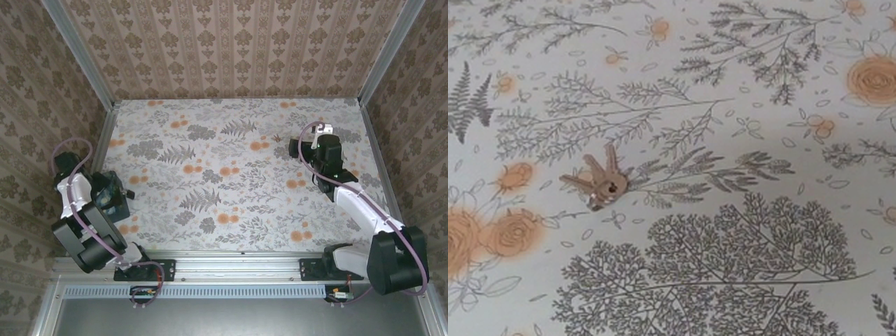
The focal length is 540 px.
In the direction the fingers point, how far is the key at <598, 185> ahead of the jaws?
Roughly 20 cm.
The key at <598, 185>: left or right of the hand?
Left, judging by the image.
